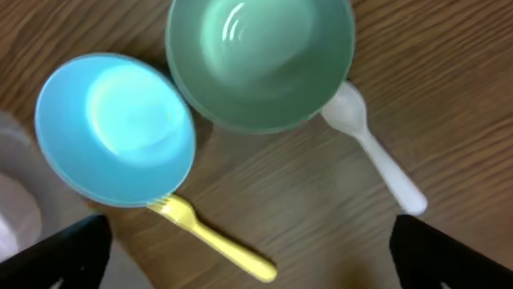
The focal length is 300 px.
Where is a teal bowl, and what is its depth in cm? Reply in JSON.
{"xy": [115, 127], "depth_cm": 26.5}
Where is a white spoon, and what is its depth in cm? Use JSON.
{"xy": [343, 110], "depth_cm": 23.8}
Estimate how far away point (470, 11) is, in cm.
21.6
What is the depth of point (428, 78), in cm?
23.5
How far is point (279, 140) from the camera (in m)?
0.26
